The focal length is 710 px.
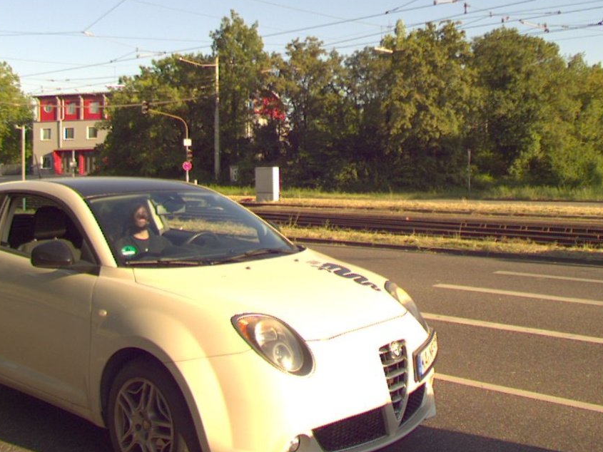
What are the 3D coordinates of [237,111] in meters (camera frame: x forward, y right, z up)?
(61.54, -5.52, 9.78)

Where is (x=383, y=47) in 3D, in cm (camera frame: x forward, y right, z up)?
(4851, 569, 1204)

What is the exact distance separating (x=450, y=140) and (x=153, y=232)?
45229mm

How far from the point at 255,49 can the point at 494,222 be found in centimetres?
4294

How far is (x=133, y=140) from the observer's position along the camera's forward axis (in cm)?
7471

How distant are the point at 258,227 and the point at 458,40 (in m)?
43.3

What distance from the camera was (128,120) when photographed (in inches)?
2956

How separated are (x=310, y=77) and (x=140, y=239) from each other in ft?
164

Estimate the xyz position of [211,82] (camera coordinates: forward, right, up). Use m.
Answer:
(63.20, -8.08, 12.61)

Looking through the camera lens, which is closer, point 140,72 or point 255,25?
point 255,25

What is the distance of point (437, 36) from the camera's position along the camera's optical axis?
4707cm

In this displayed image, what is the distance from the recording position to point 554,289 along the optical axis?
9.10 metres

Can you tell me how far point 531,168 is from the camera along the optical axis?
166 feet

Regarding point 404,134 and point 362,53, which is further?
point 362,53

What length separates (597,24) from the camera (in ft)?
65.4

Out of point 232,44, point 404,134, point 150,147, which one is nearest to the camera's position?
point 404,134

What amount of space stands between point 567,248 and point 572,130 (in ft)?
150

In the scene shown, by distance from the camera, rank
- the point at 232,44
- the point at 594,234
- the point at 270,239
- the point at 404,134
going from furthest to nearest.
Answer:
the point at 232,44 > the point at 404,134 > the point at 594,234 > the point at 270,239

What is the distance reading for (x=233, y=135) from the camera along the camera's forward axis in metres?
61.3

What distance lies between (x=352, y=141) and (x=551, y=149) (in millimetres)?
13768

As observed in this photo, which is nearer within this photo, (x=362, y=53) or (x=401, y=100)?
(x=401, y=100)

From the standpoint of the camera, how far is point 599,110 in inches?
2291

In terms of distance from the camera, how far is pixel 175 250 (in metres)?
5.19
